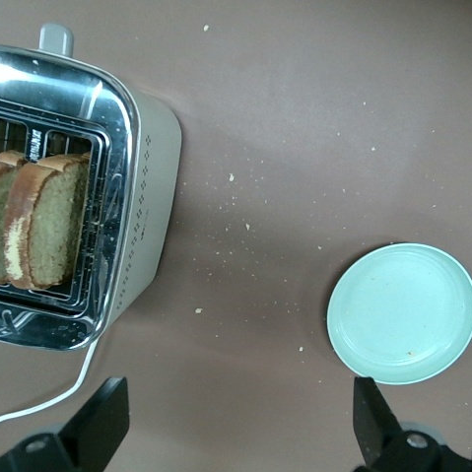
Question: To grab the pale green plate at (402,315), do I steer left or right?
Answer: Right, that's it.

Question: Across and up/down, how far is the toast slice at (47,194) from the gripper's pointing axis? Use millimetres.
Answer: It's 149 mm to the left and 86 mm up.

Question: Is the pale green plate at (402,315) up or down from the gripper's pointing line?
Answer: Move down.

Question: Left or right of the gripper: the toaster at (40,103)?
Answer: Left.

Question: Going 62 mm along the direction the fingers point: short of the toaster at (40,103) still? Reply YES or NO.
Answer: YES

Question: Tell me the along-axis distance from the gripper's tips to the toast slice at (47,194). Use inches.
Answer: 4.7 in or so.

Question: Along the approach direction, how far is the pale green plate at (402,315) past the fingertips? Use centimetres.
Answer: Around 34.8 cm to go.

